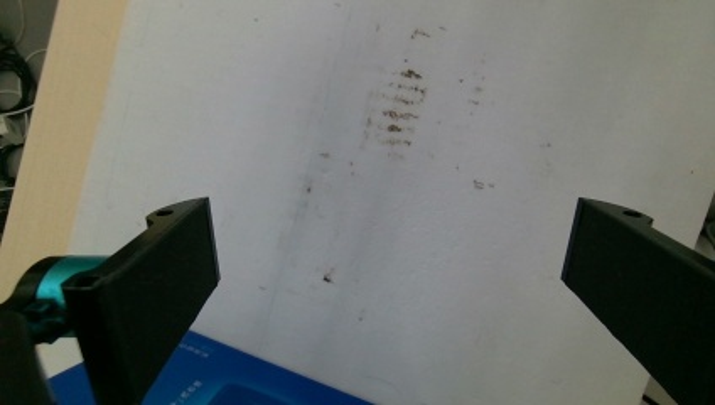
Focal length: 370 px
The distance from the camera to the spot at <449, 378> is 11.6 inches.
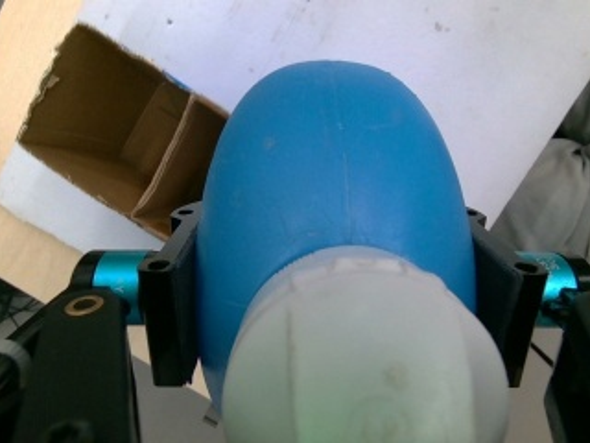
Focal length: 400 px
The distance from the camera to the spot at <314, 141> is 3.3 inches.
